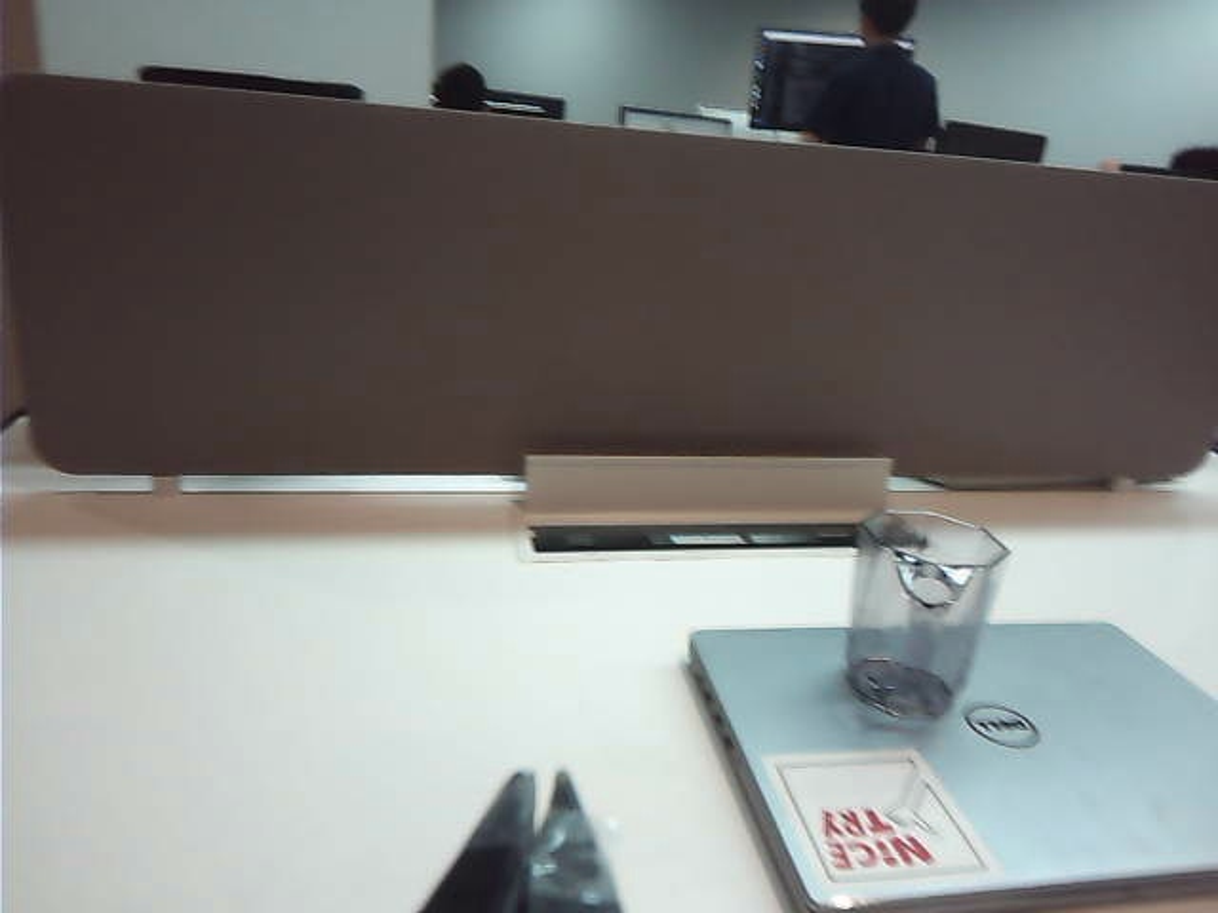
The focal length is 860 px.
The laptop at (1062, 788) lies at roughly 46.0 centimetres from the camera.
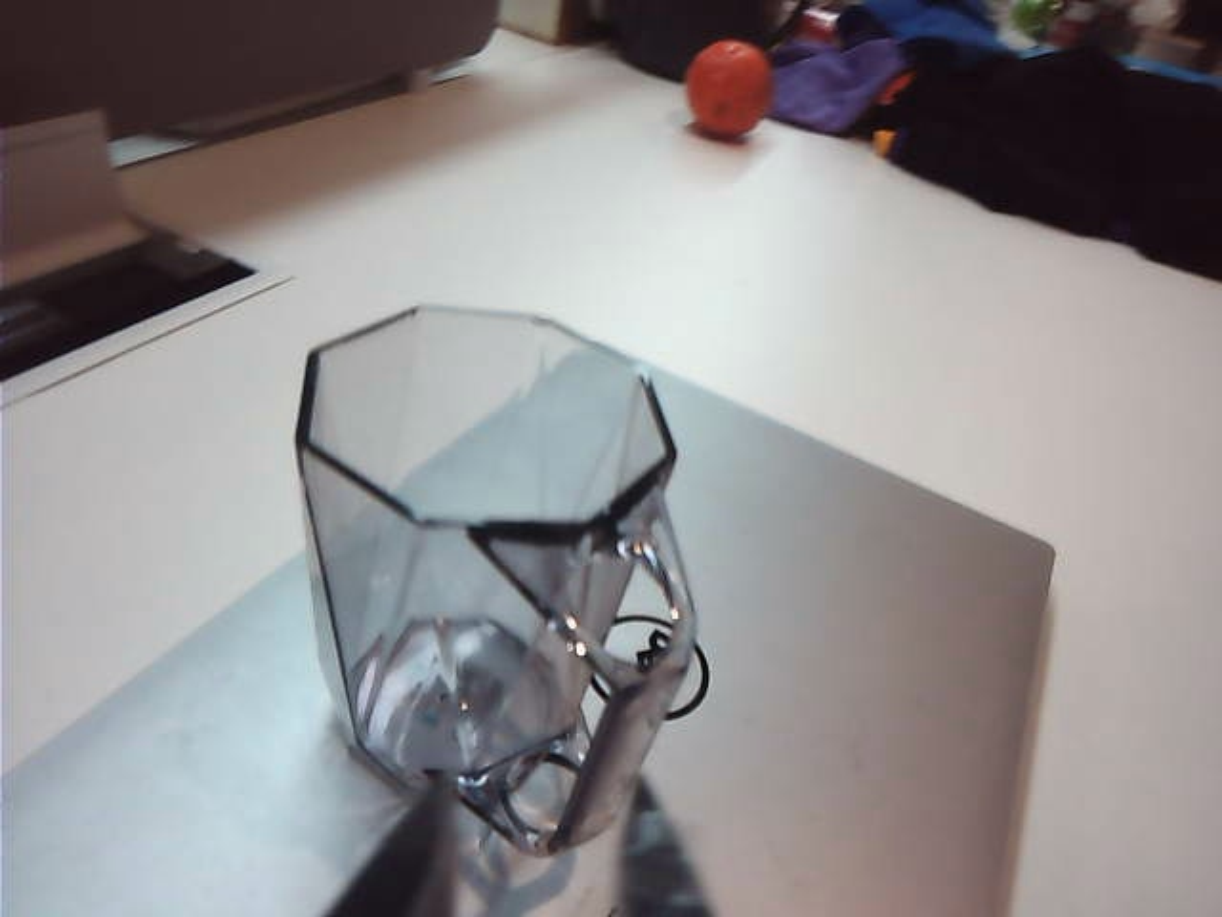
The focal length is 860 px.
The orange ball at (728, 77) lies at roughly 74.7 centimetres from the camera.
